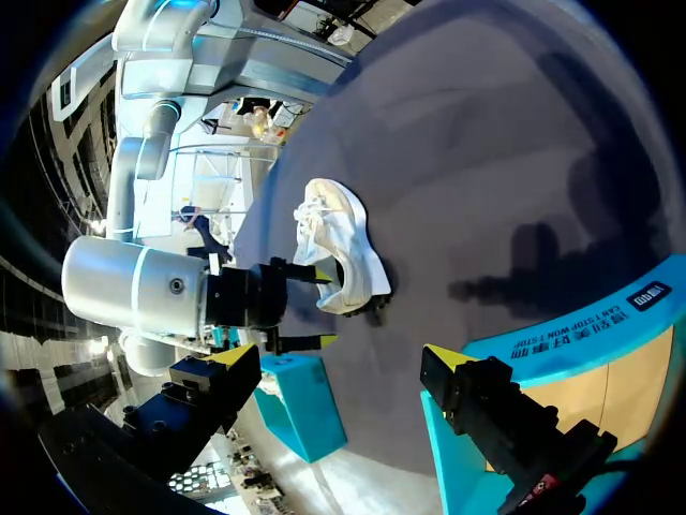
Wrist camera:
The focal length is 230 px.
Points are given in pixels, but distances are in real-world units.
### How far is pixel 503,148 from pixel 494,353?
approximately 25.8 centimetres

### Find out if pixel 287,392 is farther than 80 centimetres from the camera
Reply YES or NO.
NO

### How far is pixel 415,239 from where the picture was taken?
approximately 34.2 centimetres

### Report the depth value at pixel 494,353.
approximately 19.7 centimetres

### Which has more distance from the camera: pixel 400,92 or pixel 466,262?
pixel 400,92

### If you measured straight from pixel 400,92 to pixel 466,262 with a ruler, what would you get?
approximately 32.2 centimetres

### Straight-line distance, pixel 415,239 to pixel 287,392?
approximately 45.8 centimetres

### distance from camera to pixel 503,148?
approximately 21.5 centimetres

